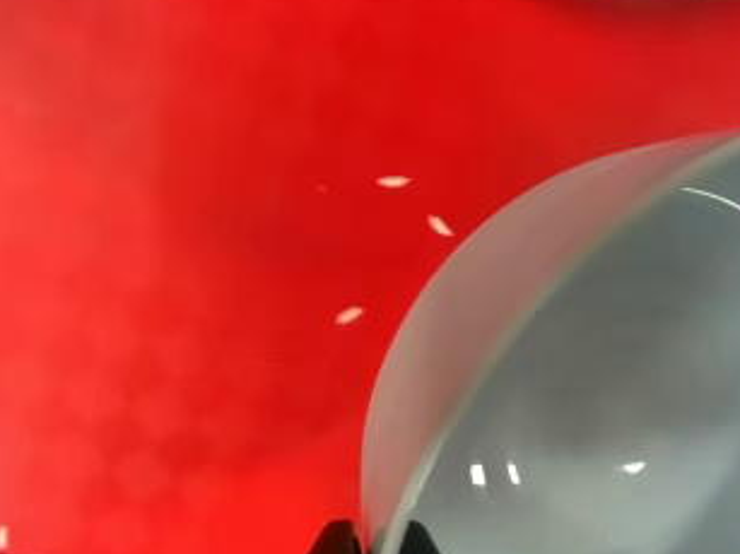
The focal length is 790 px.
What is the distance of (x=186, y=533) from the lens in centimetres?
21.0

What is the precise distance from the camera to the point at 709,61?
0.216 meters

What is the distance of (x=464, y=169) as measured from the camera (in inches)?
8.18

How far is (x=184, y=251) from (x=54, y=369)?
0.044 meters

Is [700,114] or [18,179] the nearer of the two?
[18,179]

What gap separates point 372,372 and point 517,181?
6.5cm

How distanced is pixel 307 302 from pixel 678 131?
0.373 ft

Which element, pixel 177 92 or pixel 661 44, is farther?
pixel 661 44

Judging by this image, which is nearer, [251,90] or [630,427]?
[630,427]

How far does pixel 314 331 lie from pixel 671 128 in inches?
4.48

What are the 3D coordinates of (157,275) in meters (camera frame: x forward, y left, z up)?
(0.198, 0.053, 0.000)

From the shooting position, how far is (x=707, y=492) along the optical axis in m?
0.148

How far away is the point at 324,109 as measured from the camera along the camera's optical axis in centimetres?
19.9

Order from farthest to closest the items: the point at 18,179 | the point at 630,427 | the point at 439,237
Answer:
the point at 439,237 → the point at 18,179 → the point at 630,427

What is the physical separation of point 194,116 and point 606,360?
116mm

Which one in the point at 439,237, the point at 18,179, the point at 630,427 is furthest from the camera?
the point at 439,237

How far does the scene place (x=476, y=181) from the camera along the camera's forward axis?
0.685 ft

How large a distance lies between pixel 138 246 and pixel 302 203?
0.042 metres

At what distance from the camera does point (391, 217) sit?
0.677ft

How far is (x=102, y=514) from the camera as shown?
20.5 cm

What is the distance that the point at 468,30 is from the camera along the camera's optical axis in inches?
7.96

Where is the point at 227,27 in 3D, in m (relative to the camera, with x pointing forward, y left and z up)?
(0.191, 0.035, 0.061)

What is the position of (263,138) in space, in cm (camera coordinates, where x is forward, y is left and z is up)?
(19.7, 2.7, 3.5)
